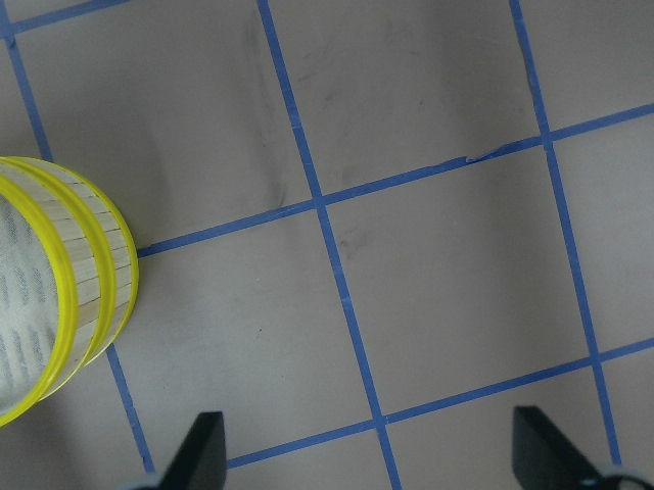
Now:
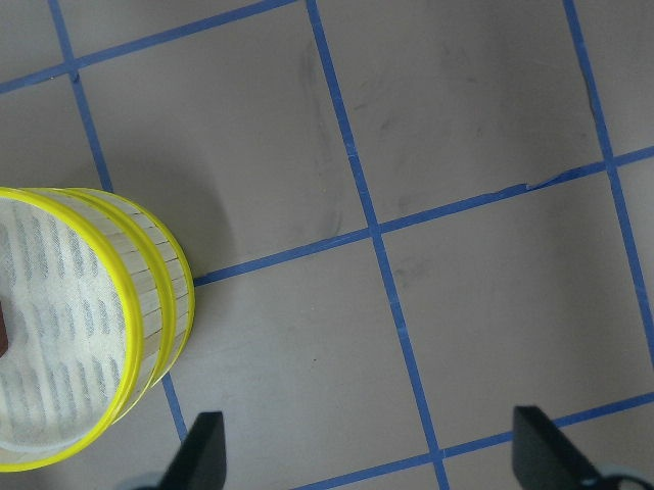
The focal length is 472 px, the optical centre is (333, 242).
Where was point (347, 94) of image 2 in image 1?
[291, 65]
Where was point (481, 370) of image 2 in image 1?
[423, 338]
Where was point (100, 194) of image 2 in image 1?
[37, 162]
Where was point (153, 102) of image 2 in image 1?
[93, 70]
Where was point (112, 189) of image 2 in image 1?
[52, 158]
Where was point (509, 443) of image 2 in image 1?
[449, 408]
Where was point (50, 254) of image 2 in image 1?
out of view
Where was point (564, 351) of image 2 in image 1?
[502, 320]
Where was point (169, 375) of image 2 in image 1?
[113, 346]
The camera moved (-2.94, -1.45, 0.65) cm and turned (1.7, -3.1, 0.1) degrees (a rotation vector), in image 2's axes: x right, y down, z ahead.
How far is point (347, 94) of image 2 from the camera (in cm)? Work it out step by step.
Same point in image 1: (291, 65)
Lens distortion: small
Corrected for the turn = (291, 65) rotated by (-1.7, 3.1, -0.1) degrees = (317, 81)
Shift in x = 317 - 347 = -30 px
Pixels from centre = 317 - 333 = -16 px
Depth = (focal length * move right - pixels from centre * move ahead) / shift = (472 * (-2.94) - (-16) * 0.65) / (-30) = (-1387.68 - (-10.4)) / (-30) = -1377.28 / (-30) = 45.9 cm
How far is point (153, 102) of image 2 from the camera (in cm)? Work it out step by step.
Same point in image 1: (93, 70)
Lens distortion: small
Corrected for the turn = (93, 70) rotated by (-1.7, 3.1, -0.1) degrees = (126, 90)
Shift in x = 126 - 153 = -27 px
Pixels from centre = 126 - 333 = -207 px
Depth = (focal length * move right - pixels from centre * move ahead) / shift = (472 * (-2.94) - (-207) * 0.65) / (-27) = (-1387.68 - (-134.55)) / (-27) = -1253.13 / (-27) = 46.4 cm
